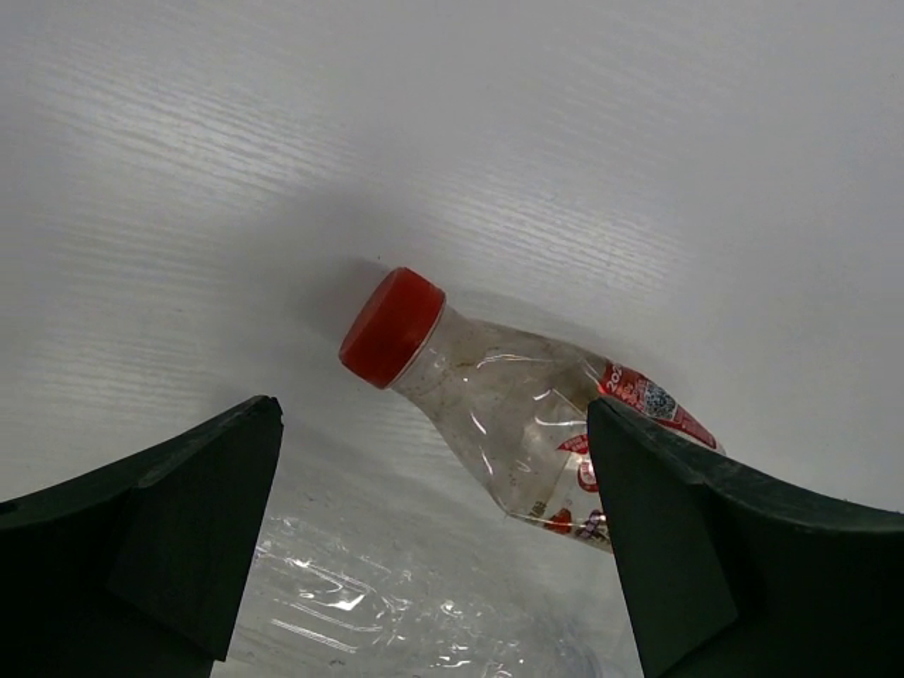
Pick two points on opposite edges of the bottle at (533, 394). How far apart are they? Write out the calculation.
Physical size ≈ 5.8 cm
Edge pixels: (489, 494), (557, 341)
Size in pixels = √((557 − 489)² + (494 − 341)²) = 167 px
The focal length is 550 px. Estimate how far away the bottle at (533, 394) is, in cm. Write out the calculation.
Depth = focal length × physical size / size in pixels = 550 × 5.8 / 167 = 19.1 cm
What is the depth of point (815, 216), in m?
0.250
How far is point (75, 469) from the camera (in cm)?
18.6
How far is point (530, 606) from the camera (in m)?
0.251
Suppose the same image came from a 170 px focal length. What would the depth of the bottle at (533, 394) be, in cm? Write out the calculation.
Depth = focal length × physical size / size in pixels = 170 × 5.8 / 167 = 5.9 cm
